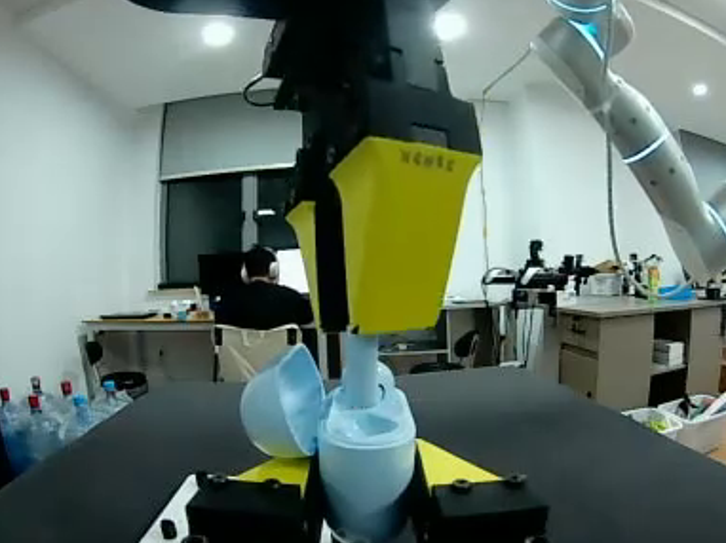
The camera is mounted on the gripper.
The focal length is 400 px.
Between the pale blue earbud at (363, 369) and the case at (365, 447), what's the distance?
18 mm
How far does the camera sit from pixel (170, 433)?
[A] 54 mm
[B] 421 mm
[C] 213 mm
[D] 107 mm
[B] 421 mm
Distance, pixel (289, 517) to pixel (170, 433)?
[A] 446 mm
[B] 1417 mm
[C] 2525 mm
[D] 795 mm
[A] 446 mm
